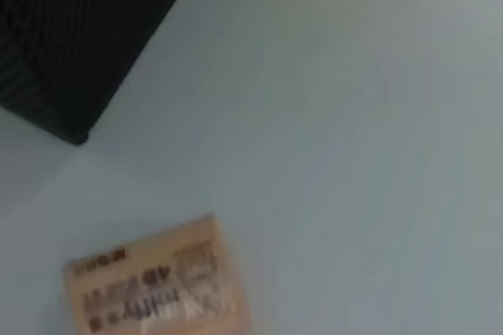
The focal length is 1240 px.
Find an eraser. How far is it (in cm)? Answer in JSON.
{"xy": [154, 301], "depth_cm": 23.8}
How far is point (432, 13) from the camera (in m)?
0.273
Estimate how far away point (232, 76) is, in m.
0.271
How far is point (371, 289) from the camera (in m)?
0.248
